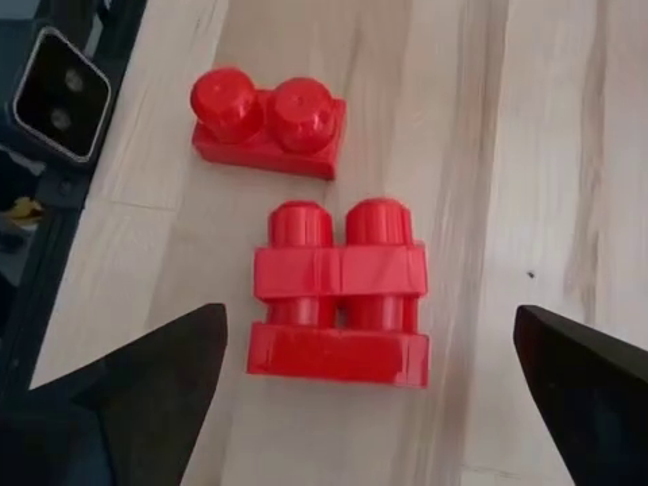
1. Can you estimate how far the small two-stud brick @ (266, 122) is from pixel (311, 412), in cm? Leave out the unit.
12.0
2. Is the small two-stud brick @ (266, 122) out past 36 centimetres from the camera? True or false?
false
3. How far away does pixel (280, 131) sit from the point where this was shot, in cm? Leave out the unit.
17.3
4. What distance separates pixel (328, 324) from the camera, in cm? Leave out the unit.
16.2
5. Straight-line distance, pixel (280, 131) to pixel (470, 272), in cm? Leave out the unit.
9.8
